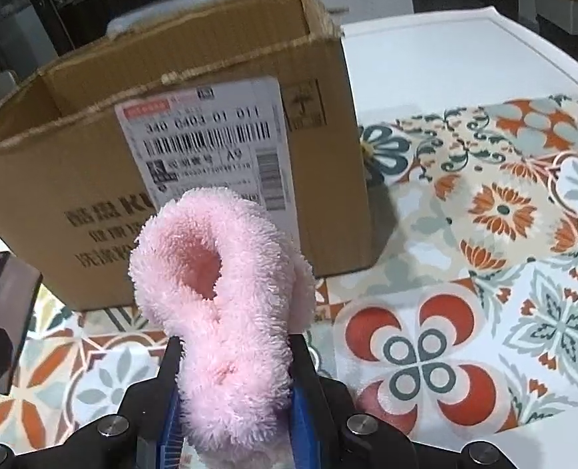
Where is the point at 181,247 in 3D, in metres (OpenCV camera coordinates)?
(-0.033, 0.004, 0.123)

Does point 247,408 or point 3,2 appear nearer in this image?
point 247,408

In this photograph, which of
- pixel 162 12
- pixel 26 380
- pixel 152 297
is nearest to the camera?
pixel 152 297

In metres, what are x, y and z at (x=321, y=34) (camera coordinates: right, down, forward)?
(0.016, -0.083, 0.156)

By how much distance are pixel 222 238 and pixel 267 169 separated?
88 millimetres

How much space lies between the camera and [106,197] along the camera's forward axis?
0.203 m

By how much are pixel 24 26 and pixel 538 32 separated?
9.096ft

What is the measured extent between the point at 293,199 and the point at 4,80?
2.544ft

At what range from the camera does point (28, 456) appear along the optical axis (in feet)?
0.213

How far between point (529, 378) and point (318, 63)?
190mm

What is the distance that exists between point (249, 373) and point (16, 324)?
0.097 m

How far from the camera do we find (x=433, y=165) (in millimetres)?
316

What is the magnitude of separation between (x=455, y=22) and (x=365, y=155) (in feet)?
1.206

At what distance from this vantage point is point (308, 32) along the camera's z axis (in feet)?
0.917

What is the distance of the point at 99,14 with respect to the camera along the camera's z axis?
2.805 m

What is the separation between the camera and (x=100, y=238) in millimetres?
224

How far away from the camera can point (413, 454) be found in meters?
0.071

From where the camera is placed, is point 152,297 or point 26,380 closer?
point 152,297

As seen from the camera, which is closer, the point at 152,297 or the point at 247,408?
the point at 247,408

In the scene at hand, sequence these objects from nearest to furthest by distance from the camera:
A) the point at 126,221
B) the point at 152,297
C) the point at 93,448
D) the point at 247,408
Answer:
the point at 93,448, the point at 247,408, the point at 152,297, the point at 126,221

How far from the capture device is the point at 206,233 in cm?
12.3

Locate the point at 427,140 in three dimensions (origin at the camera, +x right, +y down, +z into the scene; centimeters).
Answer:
(12.3, -8.2, 34.2)

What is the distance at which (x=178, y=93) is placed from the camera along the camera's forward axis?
164 millimetres
